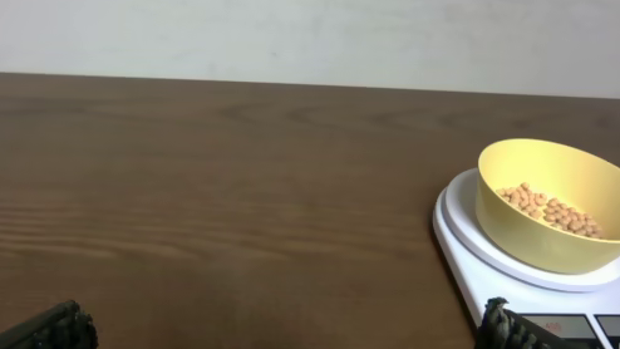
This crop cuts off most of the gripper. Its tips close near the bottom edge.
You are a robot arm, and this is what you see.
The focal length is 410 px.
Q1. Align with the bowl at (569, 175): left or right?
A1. right

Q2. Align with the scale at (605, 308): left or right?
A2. right

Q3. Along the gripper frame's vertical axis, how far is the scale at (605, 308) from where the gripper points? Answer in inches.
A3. down by 5.0 in

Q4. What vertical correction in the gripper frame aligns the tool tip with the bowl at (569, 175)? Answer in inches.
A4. down by 2.5 in

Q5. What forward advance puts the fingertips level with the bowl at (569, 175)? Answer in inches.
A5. roughly 9.2 in

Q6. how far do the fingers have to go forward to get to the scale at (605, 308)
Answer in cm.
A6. roughly 14.5 cm

